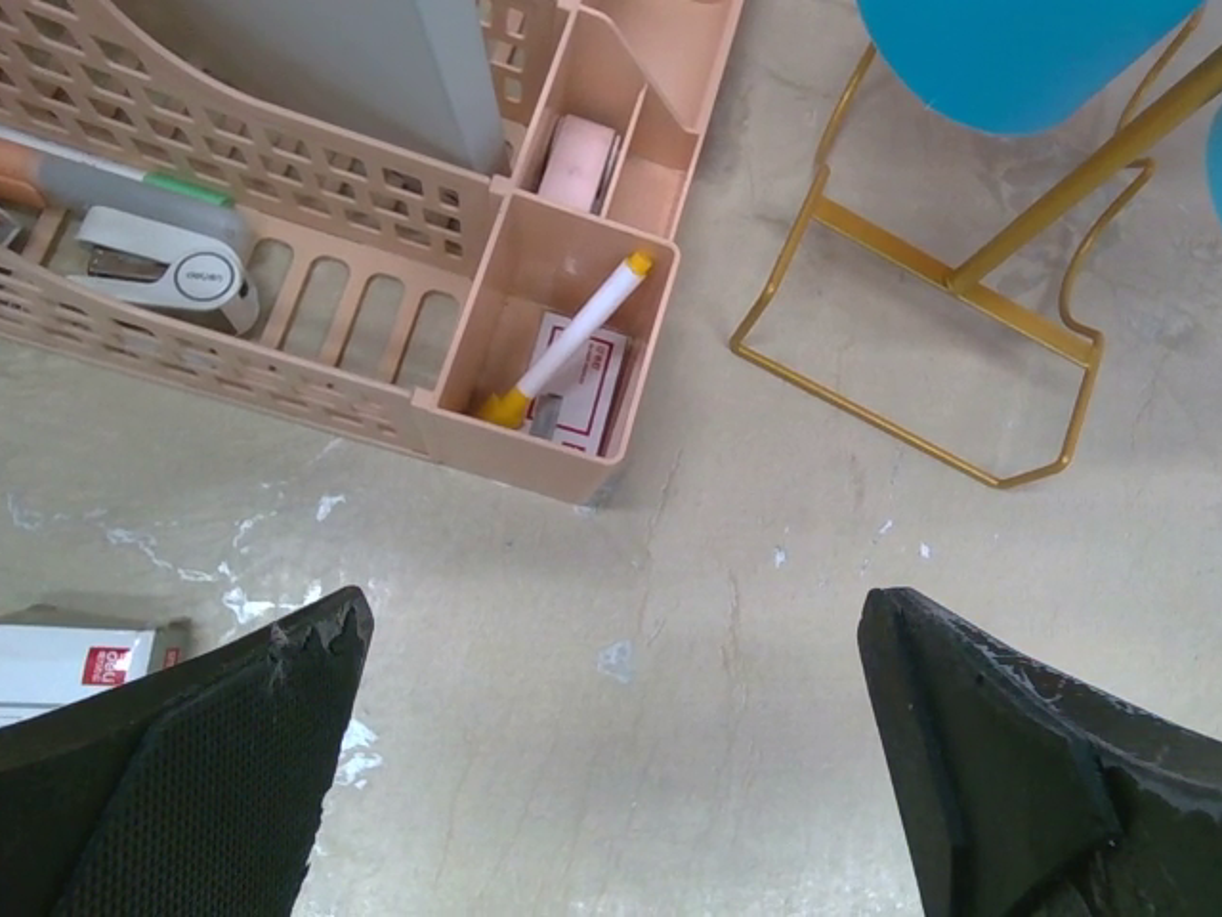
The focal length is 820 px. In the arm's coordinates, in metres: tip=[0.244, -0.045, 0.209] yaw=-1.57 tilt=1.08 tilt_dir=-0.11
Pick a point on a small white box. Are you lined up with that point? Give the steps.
Small white box: pixel (52, 654)
Going straight down, the gripper lands at: (553, 639)
Offset right in the image ≈ -0.167 m
Offset up in the image ≈ -0.009 m
Image right, in the arm's axes = (cos(yaw), sin(yaw)) = (cos(-1.57), sin(-1.57)) = (0.001, -1.000)
Image up, in the arm's axes = (-sin(yaw), cos(yaw)) = (1.000, 0.001)
Move = offset right × image right + offset up × image up = -0.167 × (0.001, -1.000) + (-0.009) × (1.000, 0.001) = (-0.009, 0.167) m
New position = tip + move = (0.244, -0.045) + (-0.009, 0.167) = (0.235, 0.122) m
Distance to move = √((-0.009)² + 0.167²) = 0.167 m
Lined up (within 0.02 m)? 0.167 ≥ 0.02, so no
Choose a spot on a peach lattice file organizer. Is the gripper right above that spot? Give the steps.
Peach lattice file organizer: pixel (390, 228)
Going straight down, the gripper lands at: (553, 639)
Offset right in the image ≈ -0.074 m
Offset up in the image ≈ 0.159 m
Image right, in the arm's axes = (cos(yaw), sin(yaw)) = (cos(-1.57), sin(-1.57)) = (0.001, -1.000)
Image up, in the arm's axes = (-sin(yaw), cos(yaw)) = (1.000, 0.001)
Move = offset right × image right + offset up × image up = -0.074 × (0.001, -1.000) + 0.159 × (1.000, 0.001) = (0.159, 0.074) m
New position = tip + move = (0.244, -0.045) + (0.159, 0.074) = (0.403, 0.029) m
Distance to move = √(0.159² + 0.074²) = 0.175 m
Lined up (within 0.02 m)? 0.175 ≥ 0.02, so no
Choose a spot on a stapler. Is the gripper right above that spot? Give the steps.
Stapler: pixel (159, 266)
Going straight down, the gripper lands at: (553, 639)
Offset right in the image ≈ -0.155 m
Offset up in the image ≈ 0.133 m
Image right, in the arm's axes = (cos(yaw), sin(yaw)) = (cos(-1.57), sin(-1.57)) = (0.001, -1.000)
Image up, in the arm's axes = (-sin(yaw), cos(yaw)) = (1.000, 0.001)
Move = offset right × image right + offset up × image up = -0.155 × (0.001, -1.000) + 0.133 × (1.000, 0.001) = (0.133, 0.155) m
New position = tip + move = (0.244, -0.045) + (0.133, 0.155) = (0.377, 0.110) m
Distance to move = √(0.133² + 0.155²) = 0.204 m
Lined up (within 0.02 m)? 0.204 ≥ 0.02, so no
